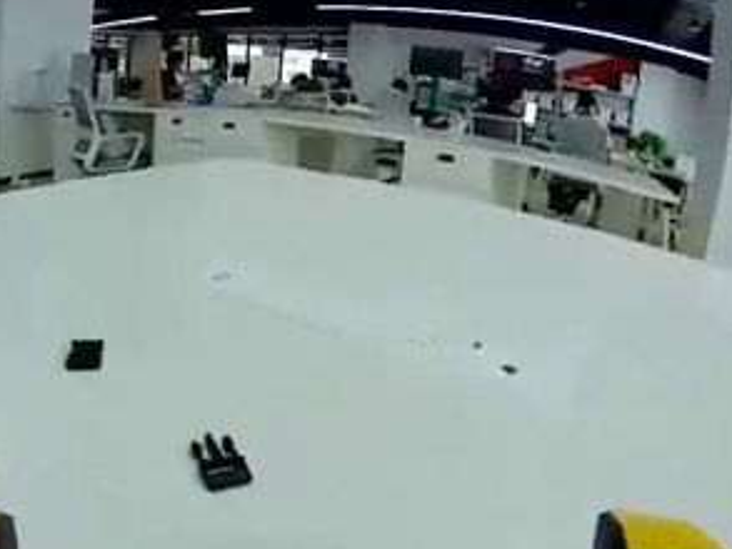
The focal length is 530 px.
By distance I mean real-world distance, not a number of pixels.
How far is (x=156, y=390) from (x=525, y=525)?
0.625 ft

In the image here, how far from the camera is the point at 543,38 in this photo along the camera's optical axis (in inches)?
197.03

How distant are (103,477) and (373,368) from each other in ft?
0.542

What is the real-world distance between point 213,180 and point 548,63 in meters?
5.006

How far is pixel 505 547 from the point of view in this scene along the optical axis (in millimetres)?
183

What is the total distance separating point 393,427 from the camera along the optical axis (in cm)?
25.1

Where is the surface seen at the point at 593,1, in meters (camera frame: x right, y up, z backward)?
(2.426, 2.827, -4.576)

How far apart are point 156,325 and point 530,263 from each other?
407 millimetres

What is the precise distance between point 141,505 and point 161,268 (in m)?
0.273

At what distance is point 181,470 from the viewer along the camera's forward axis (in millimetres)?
199

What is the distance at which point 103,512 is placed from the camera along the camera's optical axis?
16.8 centimetres

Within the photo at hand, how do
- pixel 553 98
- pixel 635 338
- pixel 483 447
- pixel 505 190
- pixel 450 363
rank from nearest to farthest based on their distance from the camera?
pixel 483 447
pixel 450 363
pixel 635 338
pixel 505 190
pixel 553 98

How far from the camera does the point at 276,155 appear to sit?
9.199 ft

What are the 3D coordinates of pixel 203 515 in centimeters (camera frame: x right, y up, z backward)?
(-6.0, -9.2, -17.8)

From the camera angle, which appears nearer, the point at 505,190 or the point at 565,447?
the point at 565,447

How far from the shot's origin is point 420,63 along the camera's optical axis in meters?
5.042

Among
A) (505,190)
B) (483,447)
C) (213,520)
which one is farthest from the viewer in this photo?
(505,190)

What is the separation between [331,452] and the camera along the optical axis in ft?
0.745

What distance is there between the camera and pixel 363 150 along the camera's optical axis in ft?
11.361

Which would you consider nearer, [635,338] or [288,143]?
[635,338]

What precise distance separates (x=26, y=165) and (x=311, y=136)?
2.720 metres

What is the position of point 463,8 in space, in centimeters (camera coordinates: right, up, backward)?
(110.6, 285.0, -508.9)

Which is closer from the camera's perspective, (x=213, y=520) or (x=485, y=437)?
(x=213, y=520)
